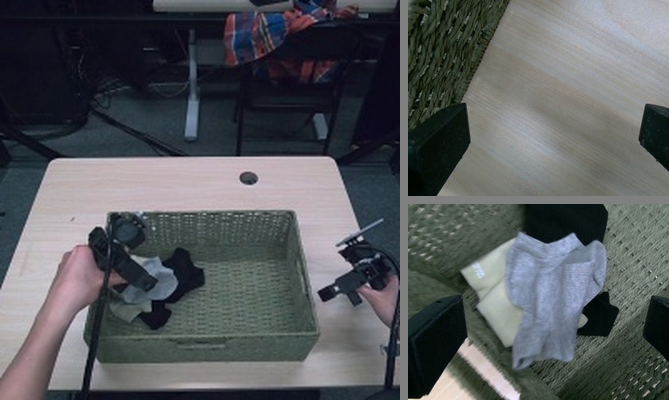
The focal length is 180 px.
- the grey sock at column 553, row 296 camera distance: 16.3 cm.
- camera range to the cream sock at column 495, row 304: 18.6 cm.
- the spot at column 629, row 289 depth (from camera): 21.5 cm.
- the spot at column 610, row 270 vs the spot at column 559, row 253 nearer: The spot at column 559, row 253.
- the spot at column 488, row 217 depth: 21.8 cm.
